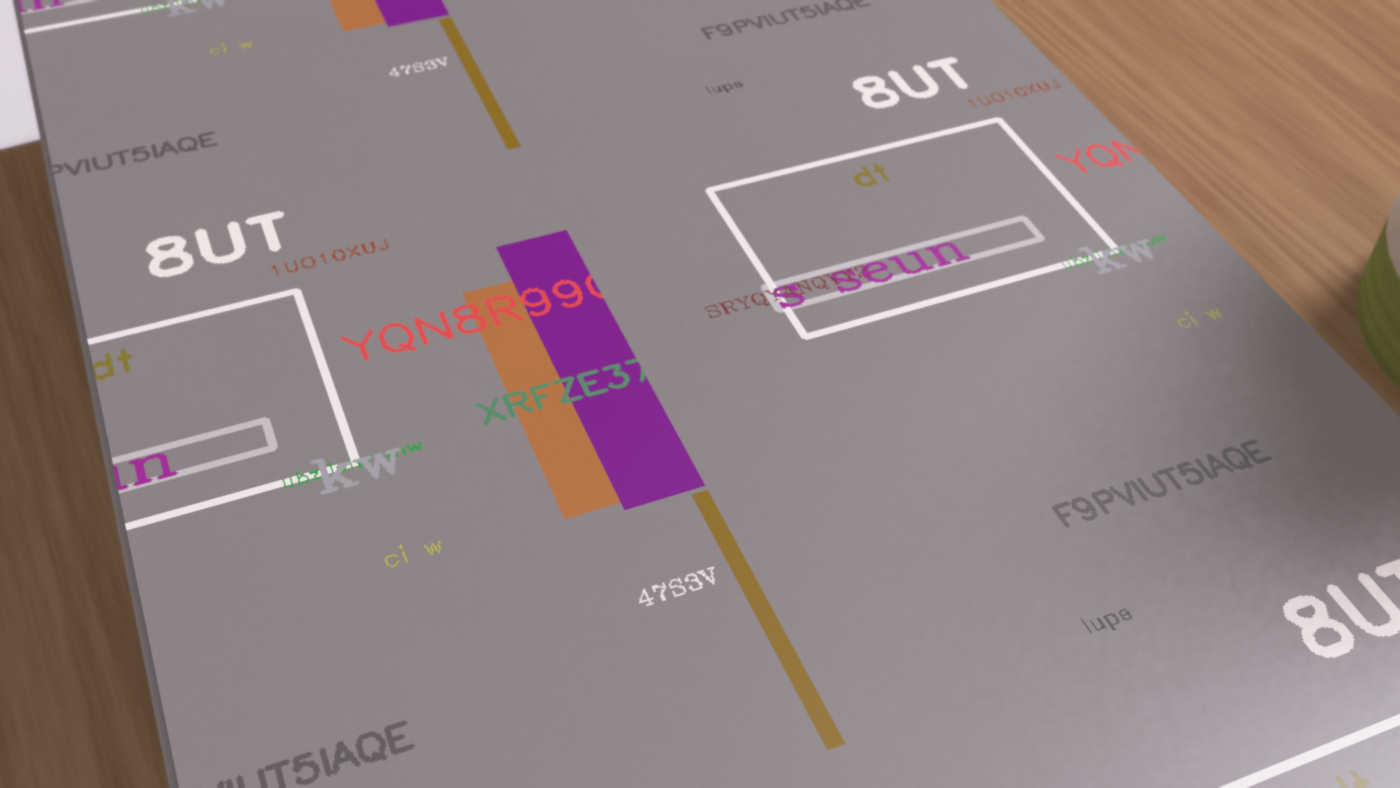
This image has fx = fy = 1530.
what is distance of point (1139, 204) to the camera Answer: 21.8 centimeters
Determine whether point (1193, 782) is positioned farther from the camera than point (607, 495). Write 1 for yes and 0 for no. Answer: 0
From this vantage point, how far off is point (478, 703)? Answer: 15.9 centimeters
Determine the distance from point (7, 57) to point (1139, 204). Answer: 21.3 centimeters
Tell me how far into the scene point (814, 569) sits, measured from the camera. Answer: 17.2 centimeters
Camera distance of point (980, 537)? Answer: 17.5 centimeters
